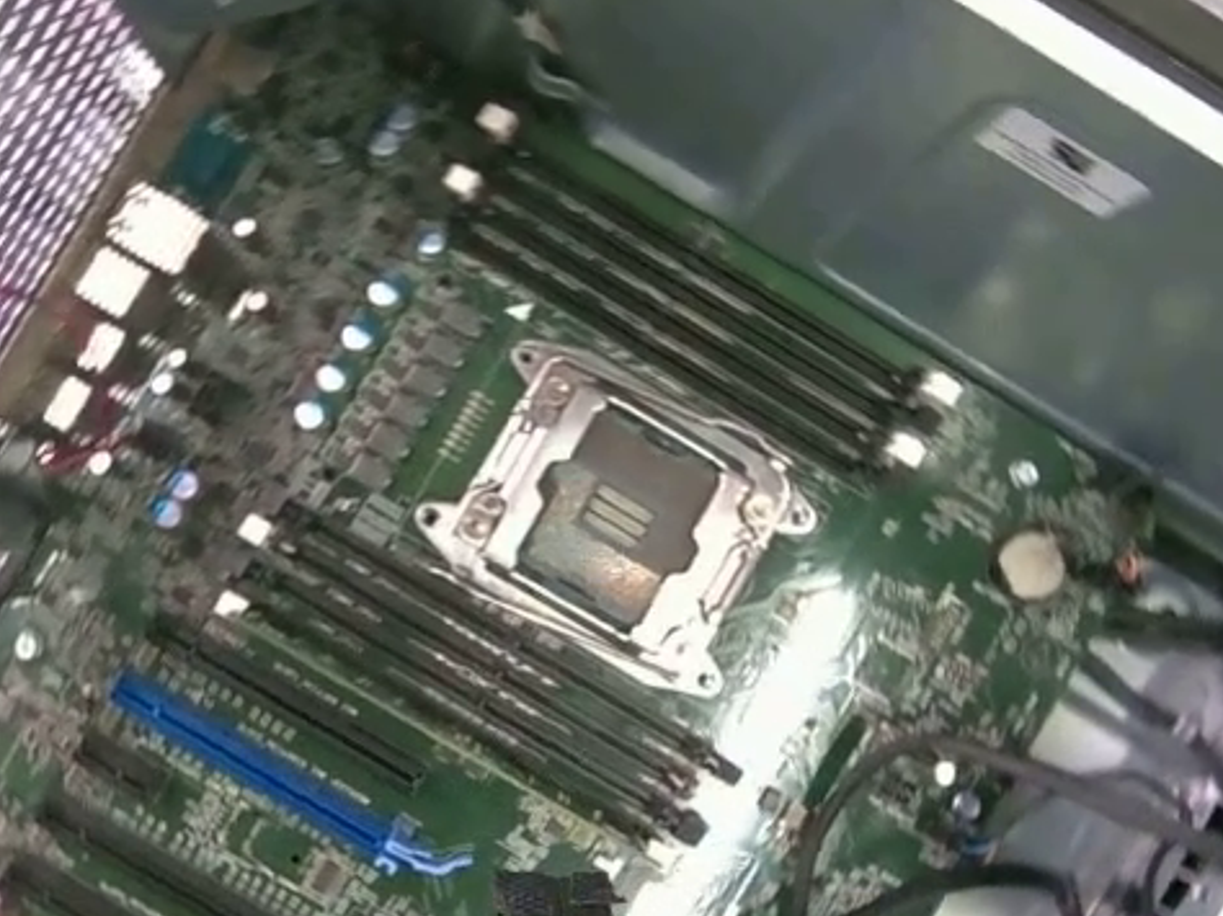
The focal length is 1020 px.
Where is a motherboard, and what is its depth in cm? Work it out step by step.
Position in the image: (504, 527)
Endpoints: (32, 452), (779, 877)
Size in pixels = sqrt((779 - 32)**2 + (877 - 452)**2) = 859 px
Physical size ~ 25.3 cm
Distance from the camera = focal length * physical size / size in pixels = 1020 * 25.3 / 859 = 30.0 cm
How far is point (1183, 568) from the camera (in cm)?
32.5
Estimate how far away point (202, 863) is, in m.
0.302
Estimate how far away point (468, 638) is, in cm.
30.3
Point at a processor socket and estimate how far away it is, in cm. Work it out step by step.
Position in the image: (620, 514)
Endpoints: (487, 456), (748, 581)
Size in pixels = sqrt((748 - 487)**2 + (581 - 456)**2) = 289 px
Physical size ~ 8.6 cm
Distance from the camera = focal length * physical size / size in pixels = 1020 * 8.6 / 289 = 30.4 cm
